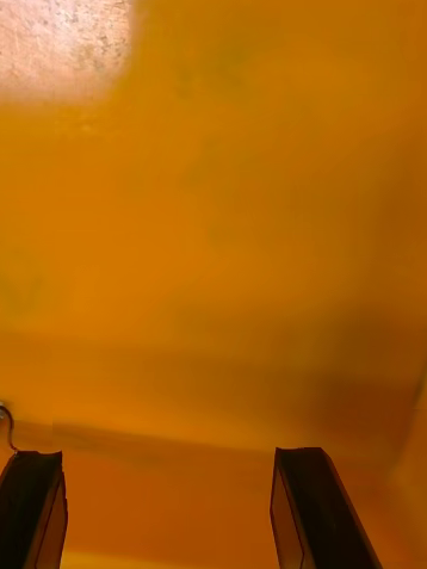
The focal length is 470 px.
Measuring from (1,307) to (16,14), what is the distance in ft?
0.42

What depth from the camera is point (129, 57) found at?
0.18 m

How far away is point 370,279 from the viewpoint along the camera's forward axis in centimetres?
22.1

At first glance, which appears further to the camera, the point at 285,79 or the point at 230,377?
the point at 230,377

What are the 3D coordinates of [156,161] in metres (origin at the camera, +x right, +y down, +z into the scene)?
(-0.024, -0.052, 0.194)

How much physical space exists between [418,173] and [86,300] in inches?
6.19

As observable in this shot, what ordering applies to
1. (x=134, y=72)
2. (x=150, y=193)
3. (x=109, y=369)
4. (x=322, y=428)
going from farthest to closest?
(x=322, y=428) > (x=109, y=369) > (x=150, y=193) > (x=134, y=72)

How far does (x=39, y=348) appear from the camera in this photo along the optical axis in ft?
0.75

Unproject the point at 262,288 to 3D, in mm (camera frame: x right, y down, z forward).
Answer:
(23, 1, 220)

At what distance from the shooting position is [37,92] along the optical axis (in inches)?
7.09

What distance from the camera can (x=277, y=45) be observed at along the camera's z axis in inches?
7.06

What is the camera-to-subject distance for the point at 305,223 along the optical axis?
209 mm

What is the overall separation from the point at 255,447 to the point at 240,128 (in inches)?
6.47

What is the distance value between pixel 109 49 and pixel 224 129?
0.06 m

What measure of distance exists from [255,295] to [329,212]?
0.163 feet

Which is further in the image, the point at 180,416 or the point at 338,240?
the point at 180,416

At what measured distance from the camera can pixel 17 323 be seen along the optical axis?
0.22 metres

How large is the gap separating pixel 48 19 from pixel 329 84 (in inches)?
4.51

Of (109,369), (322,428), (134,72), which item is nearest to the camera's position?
(134,72)

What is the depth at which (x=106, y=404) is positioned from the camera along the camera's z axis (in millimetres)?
242

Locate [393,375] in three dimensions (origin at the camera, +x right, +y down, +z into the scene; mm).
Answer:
(88, 44, 243)

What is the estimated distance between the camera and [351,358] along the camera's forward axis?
0.24m
